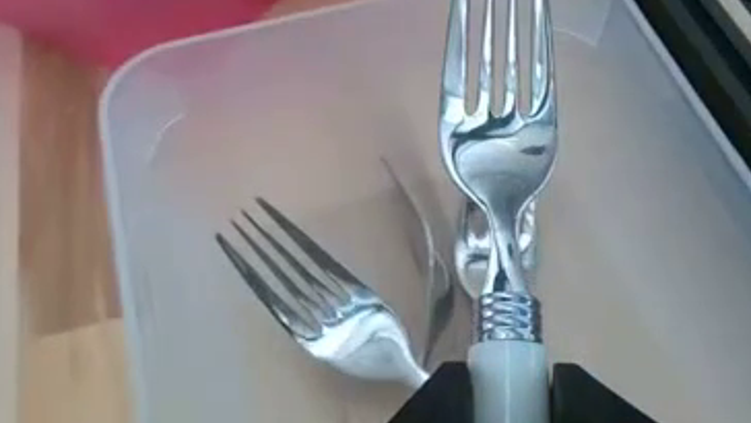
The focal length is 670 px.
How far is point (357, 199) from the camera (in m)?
0.212
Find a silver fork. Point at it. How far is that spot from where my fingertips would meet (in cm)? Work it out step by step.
Where the fingertips would meet: pixel (510, 394), depth ≈ 10.9 cm
Silver fork: pixel (329, 310), depth ≈ 15.5 cm
Forward = object depth - fingertip depth = 15.5 - 10.9 = 4.6 cm
Right of the fingertips ≈ -3.8 cm
Down from the fingertips ≈ -1.2 cm
Straight-line distance = sqrt(forward^2 + right^2 + down^2) = sqrt(4.6^2 + (-3.8)^2 + (-1.2)^2) = 6.1 cm
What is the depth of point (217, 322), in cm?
19.7
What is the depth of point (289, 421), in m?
0.180
